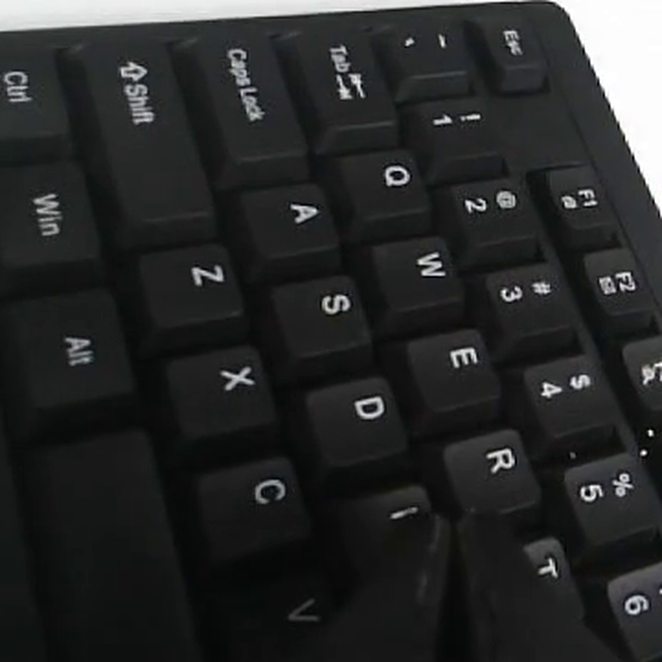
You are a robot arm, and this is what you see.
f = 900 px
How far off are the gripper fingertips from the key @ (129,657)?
Approx. 4.3 centimetres
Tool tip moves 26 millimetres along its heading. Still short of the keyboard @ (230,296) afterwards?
Yes
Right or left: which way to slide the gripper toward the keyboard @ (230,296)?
Left
